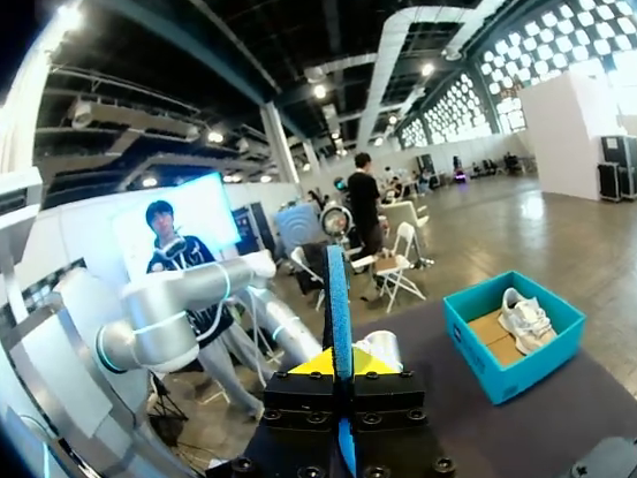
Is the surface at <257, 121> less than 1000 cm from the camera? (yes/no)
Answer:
Yes
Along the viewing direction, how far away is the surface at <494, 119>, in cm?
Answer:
526.2 cm
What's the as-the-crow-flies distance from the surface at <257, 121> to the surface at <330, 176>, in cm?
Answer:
278.4 cm
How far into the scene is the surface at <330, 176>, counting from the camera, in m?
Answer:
6.983 m
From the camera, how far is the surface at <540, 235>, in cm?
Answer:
239.4 cm
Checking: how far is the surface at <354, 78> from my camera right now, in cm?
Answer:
573.9 cm
